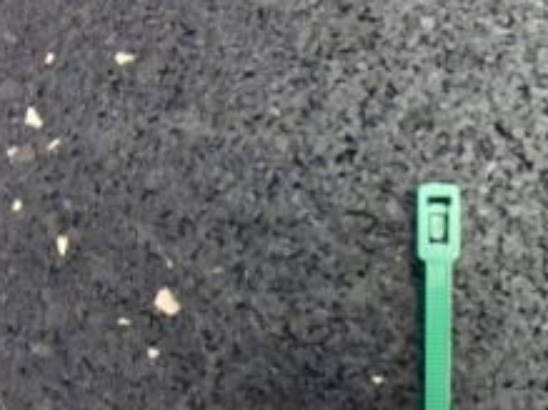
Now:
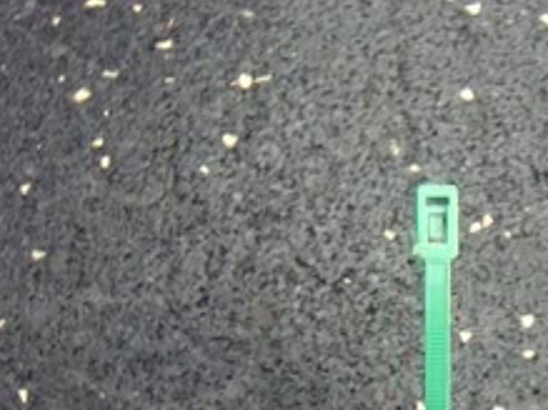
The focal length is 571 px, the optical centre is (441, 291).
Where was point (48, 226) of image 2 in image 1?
[146, 23]
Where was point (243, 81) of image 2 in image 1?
out of view
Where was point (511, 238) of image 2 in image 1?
out of view
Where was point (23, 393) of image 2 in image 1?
[63, 242]
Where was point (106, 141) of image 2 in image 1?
out of view
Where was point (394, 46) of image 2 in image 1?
out of view
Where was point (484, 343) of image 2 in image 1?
out of view
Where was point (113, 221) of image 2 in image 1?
[239, 26]
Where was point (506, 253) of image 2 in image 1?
out of view
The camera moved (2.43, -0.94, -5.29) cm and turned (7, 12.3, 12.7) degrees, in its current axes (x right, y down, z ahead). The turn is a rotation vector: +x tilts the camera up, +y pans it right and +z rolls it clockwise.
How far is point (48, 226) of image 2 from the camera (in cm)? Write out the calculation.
In image 1: (146, 23)
Lens distortion: too large to triangulate
Depth ≈ 14.6 cm
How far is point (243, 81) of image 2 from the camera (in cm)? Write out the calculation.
In image 1: out of view, so can't triangulate
Depth ≈ 17.0 cm
